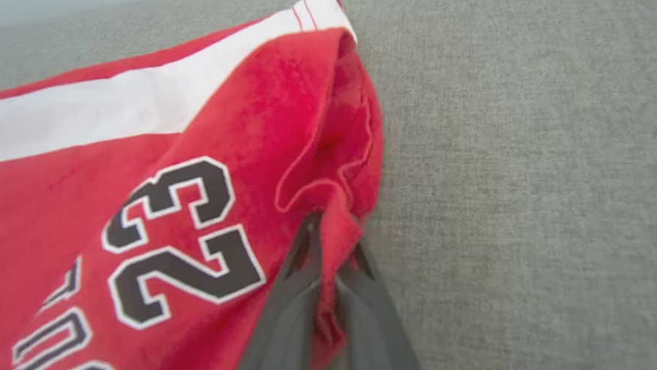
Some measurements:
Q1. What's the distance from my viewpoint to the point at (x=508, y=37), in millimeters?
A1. Roughly 130 millimeters from the viewpoint.

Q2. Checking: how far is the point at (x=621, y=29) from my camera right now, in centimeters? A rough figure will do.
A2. 12 centimeters.

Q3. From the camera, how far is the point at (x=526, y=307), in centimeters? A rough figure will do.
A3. It's 9 centimeters away.

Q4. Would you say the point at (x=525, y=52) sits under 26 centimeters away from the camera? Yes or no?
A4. yes

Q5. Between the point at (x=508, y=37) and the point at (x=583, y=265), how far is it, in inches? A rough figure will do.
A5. 3 inches

